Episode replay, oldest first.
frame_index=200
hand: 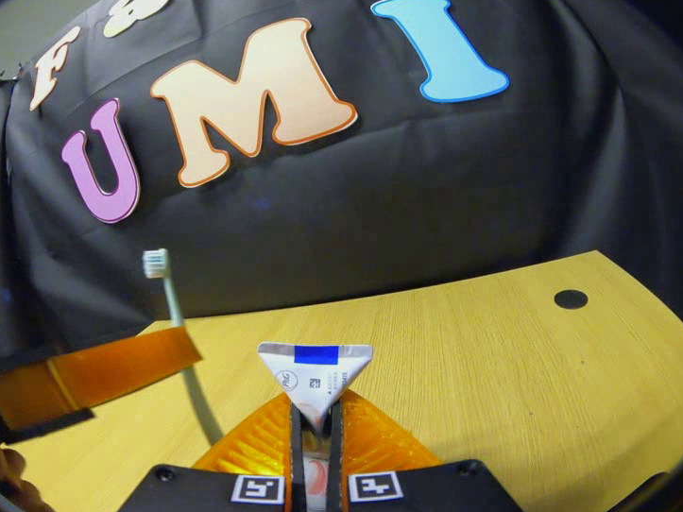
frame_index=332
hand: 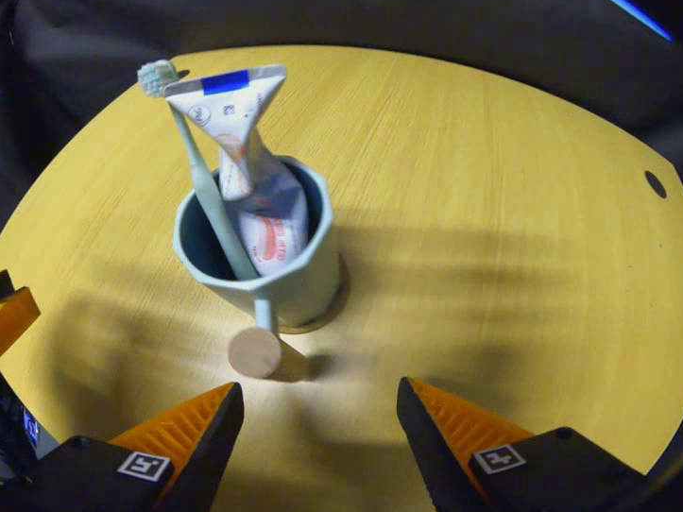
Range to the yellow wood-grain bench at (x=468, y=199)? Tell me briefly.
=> 23.3 centimeters, roughly.
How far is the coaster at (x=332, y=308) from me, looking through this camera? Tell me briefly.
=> I'd estimate 20.3 centimeters.
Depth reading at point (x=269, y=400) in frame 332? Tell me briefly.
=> 17.8 centimeters, roughly.
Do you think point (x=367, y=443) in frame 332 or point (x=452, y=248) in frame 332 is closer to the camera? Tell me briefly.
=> point (x=367, y=443) in frame 332
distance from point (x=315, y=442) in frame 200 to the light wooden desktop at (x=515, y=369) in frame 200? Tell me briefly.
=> Roughly 26.1 centimeters in a straight line.
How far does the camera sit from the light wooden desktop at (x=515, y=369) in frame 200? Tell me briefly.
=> It's about 26.1 centimeters away.
